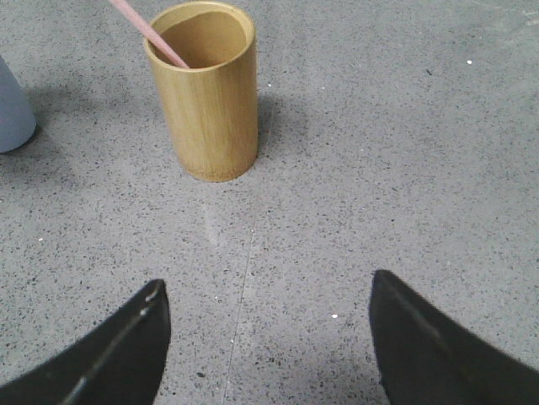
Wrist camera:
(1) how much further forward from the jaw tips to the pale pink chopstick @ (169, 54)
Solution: Approximately 0.222 meters.
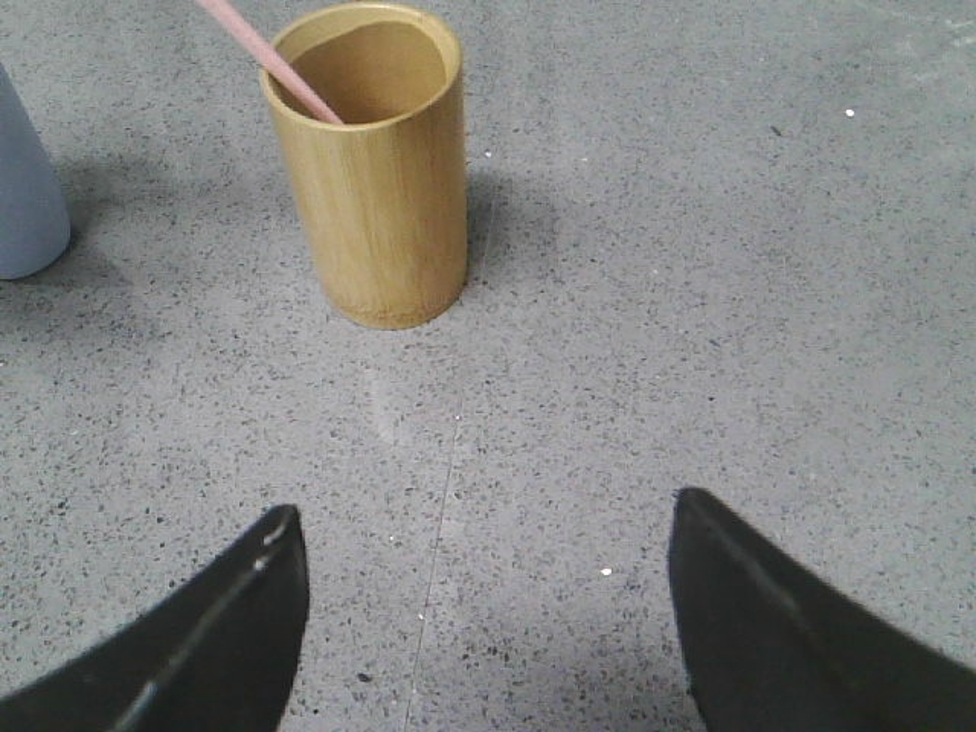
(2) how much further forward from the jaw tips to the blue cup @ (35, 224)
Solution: Approximately 0.276 meters.
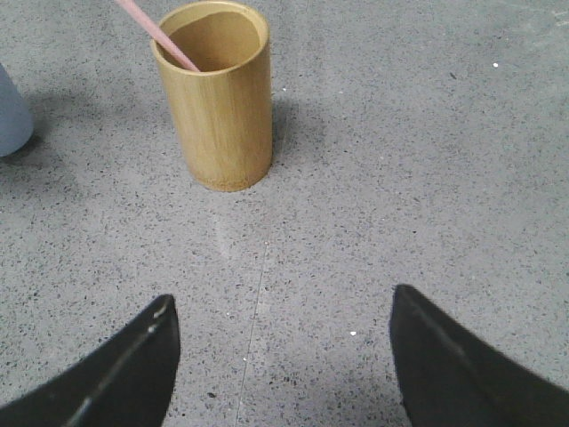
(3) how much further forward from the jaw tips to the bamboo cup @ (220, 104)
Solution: Approximately 0.204 meters.
